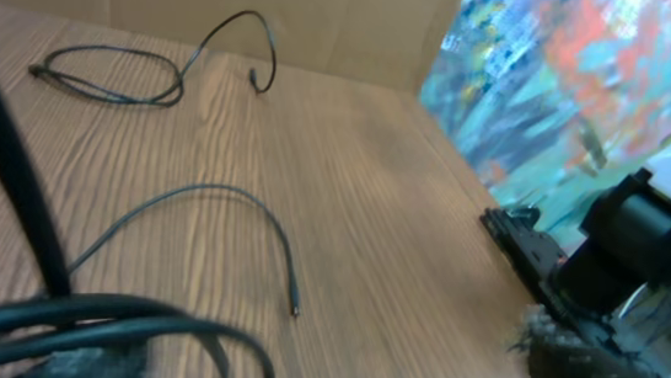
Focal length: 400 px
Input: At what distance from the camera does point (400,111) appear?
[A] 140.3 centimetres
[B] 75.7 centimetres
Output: B
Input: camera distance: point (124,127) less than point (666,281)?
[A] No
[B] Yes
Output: A
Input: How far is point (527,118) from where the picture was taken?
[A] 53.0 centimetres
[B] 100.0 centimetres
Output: B
